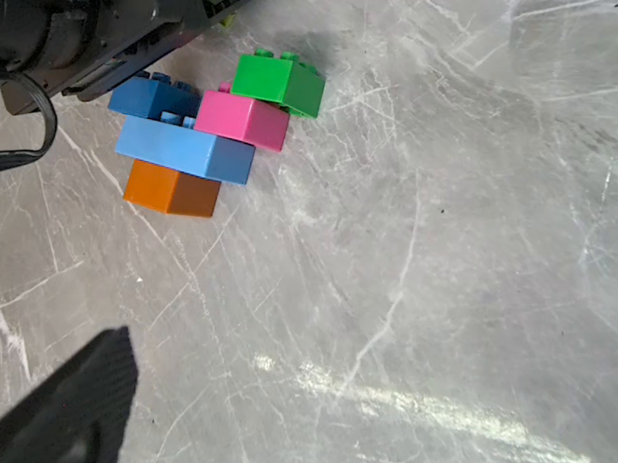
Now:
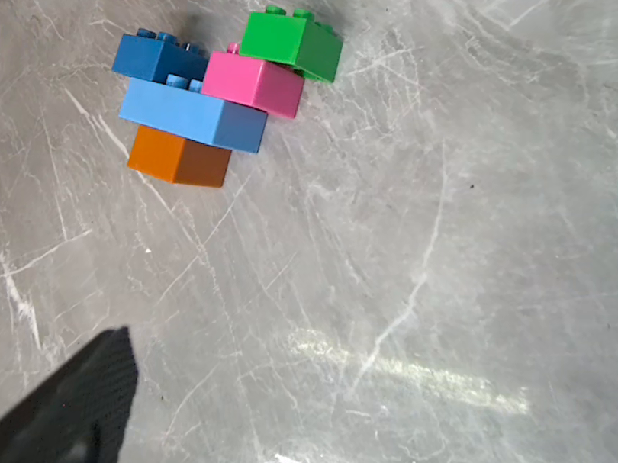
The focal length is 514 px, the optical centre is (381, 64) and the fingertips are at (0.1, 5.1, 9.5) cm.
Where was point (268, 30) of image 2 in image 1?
[258, 71]
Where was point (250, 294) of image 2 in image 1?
[239, 317]
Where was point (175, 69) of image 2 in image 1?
[169, 107]
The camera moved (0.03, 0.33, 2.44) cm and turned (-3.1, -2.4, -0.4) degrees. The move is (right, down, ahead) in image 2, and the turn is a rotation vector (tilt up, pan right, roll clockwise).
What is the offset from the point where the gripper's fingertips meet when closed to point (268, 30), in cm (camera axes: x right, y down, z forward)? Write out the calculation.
Match in image 1: (258, 71)
Lens distortion: small, but non-square pixels can throw off triangulation
Estimated depth ≈ 22.3 cm
Right of the camera = (x - centre x) · depth / focal length = (268 - 381) · 22.3 / 514 = -4.9 cm
Down from the camera = (y - centre y) · depth / focal length = (30 - 64) · 22.3 / 514 = -1.5 cm
From the fingertips = (right, down, depth) - fingertips = (-4.9, -1.5, 22.3) - (0.1, 5.1, 9.5) = (-5.0, -6.6, 12.8) cm
Would closing now pinch that exact spot? no
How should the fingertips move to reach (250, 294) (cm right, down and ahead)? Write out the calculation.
Match in image 1: (239, 317)
Lens distortion: small, but non-square pixels can throw off triangulation
Estimated depth ≈ 23.1 cm
Right of the camera ≈ -5.9 cm
Down from the camera ≈ 9.6 cm
From the fingertips = (right, down, depth) - fingertips = (-5.9, 9.6, 23.1) - (0.1, 5.1, 9.5) = (-6.0, 4.5, 13.6) cm
Would closing now pinch that exact spot? no
